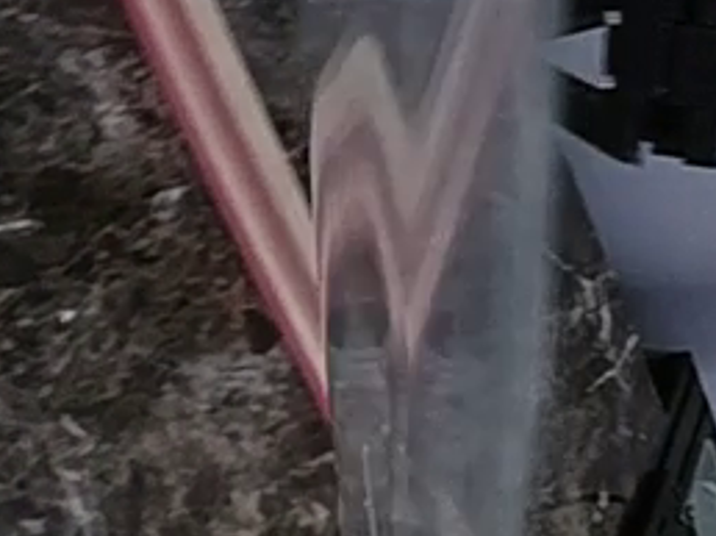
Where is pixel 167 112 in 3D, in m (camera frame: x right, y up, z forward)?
(-0.062, 0.050, 0.305)

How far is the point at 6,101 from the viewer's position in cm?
25.6

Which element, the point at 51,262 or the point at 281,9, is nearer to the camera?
the point at 51,262

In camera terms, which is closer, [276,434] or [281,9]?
[276,434]

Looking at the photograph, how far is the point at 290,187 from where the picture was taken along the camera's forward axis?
0.32m

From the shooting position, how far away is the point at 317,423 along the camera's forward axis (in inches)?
13.39

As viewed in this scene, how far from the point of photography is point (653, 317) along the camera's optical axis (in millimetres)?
675

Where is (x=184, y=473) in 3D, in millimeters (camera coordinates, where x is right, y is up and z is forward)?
(-52, -63, 285)

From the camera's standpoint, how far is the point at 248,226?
0.32 meters

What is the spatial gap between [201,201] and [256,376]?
61 mm

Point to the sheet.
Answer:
(423, 4)

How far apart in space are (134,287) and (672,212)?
17.69 inches

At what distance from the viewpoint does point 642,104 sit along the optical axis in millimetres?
295

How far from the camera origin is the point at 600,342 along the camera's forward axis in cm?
54.4

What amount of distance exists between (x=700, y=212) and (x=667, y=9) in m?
0.36

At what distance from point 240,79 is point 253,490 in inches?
5.35

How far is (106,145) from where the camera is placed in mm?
283
